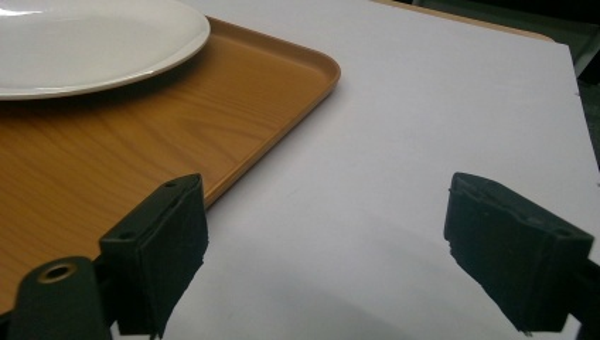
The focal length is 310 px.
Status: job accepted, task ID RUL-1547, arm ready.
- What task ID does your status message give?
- The task ID is RUL-1547.
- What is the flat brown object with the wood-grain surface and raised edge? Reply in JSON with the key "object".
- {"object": "tray"}
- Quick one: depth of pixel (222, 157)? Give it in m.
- 0.179 m.
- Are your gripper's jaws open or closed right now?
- They are open, with a wide gap between them.
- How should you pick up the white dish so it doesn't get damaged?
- Grip it gently by the rim and keep it level, as it may chip or break if dropped.
